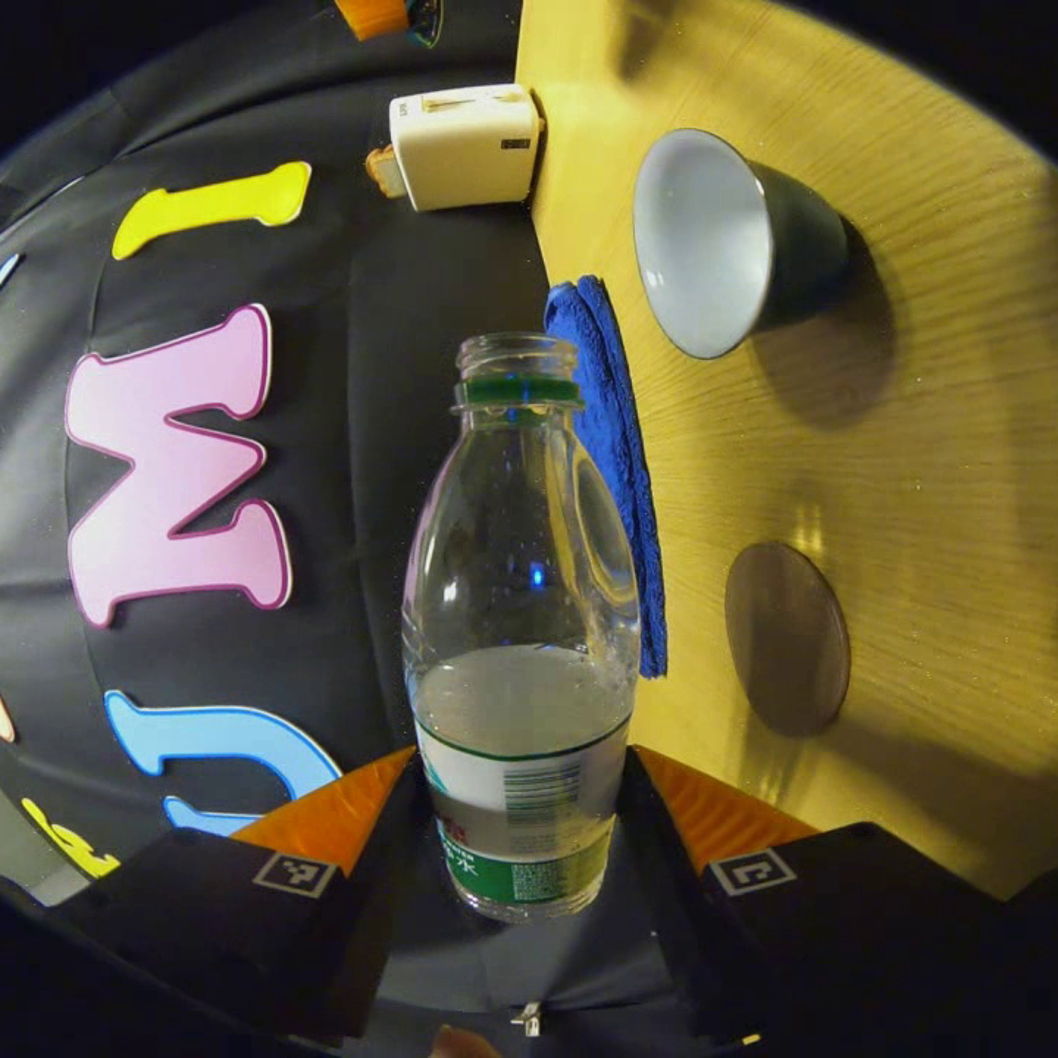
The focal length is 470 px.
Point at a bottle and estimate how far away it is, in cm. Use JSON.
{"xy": [519, 629], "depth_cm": 9.6}
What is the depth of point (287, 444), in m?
0.397
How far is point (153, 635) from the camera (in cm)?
37.4
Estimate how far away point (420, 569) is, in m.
0.103
